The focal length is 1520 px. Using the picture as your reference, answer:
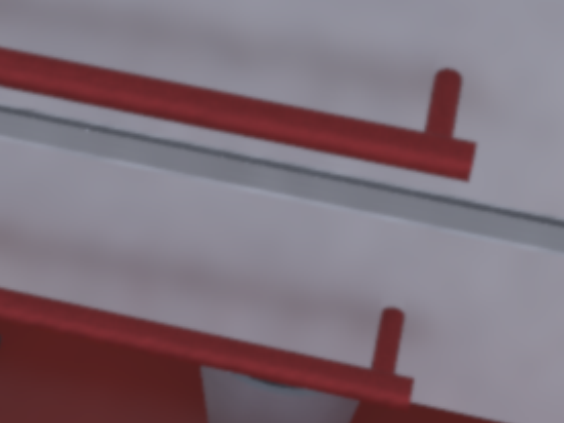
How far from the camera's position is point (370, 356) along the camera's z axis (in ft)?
1.72

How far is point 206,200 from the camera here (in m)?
0.48

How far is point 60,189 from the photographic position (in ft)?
1.61

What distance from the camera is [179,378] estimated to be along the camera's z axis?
2.176ft

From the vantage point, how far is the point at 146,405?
2.141ft
